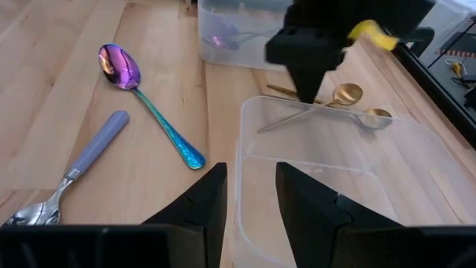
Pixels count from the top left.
the teal handle at [142, 102] side-to-side offset from the jaws: Left by 4.6 inches
Euclidean distance to the lavender handle at [101, 144] from fingertips: 8.0 inches
TCP approach offset of the teal handle at [142, 102]: 8.1 inches
